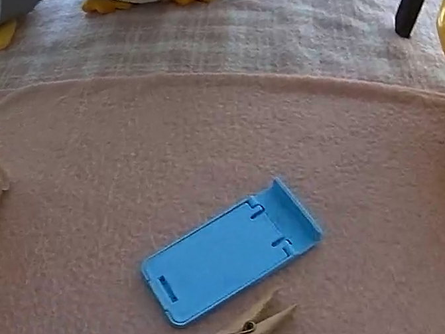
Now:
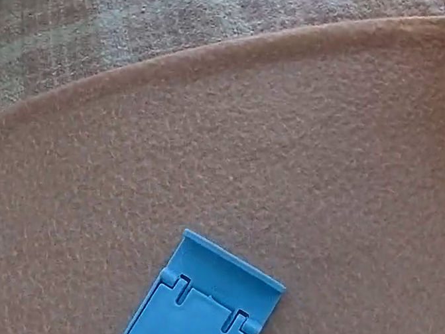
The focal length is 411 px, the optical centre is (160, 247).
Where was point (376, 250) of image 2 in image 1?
[369, 210]
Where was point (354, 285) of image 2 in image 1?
[350, 225]
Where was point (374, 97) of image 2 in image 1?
[388, 128]
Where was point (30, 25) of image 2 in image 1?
[181, 35]
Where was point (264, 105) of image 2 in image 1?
[317, 115]
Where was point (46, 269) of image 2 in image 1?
[151, 167]
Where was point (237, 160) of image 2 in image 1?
[292, 139]
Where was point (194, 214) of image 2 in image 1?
[258, 159]
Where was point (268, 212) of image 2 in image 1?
[304, 170]
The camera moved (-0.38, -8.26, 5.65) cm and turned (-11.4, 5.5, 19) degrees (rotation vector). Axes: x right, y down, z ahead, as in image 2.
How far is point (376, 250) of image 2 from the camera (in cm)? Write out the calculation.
Same point in image 1: (369, 210)
Lens distortion: too large to triangulate
Depth by eye ≈ 12.0 cm
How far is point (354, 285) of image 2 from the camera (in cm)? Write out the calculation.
Same point in image 1: (350, 225)
Lens distortion: too large to triangulate
Depth by eye ≈ 12.0 cm
